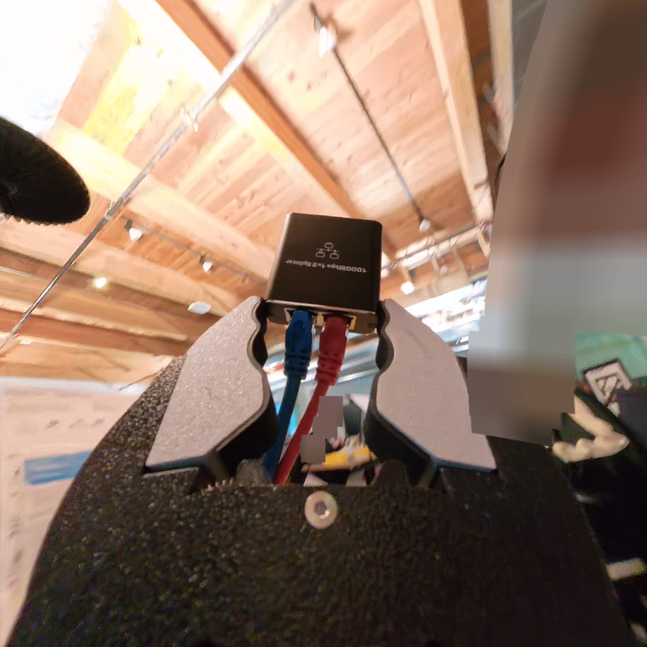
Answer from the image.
Operator: I'd like the distance from the camera to the spot at pixel (100, 150). (Unit: centimeters) Roughly is fine. Don't use digits.
Robot: two hundred sixteen centimetres
Operator: Measure how far the spot at pixel (10, 238) and the spot at pixel (609, 553) are from each other. (Unit: centimeters) Roughly is fine. Don't use digits.
Robot: four hundred thirty-five centimetres
Operator: What's the range from the camera to the spot at pixel (474, 137)? (Unit: centimeters) Roughly is fine. Don't use digits.
Robot: two hundred seventeen centimetres
Operator: How far is the spot at pixel (433, 306) from me, looking through this camera? (Unit: centimeters) Roughly is fine. Don't use digits.
Robot: four hundred centimetres
Operator: The spot at pixel (68, 432) — depth? (Unit: centimeters) Roughly is fine. Don't use digits.
Robot: fifty-five centimetres
Operator: is the spot at pixel (10, 238) behind the spot at pixel (61, 35) depth-wise
Yes or no?
Robot: yes
Operator: The spot at pixel (68, 432) to the spot at pixel (100, 150), how far? (Unit: centimeters) Roughly is fine. Don't use digits.
Robot: two hundred fifty-nine centimetres
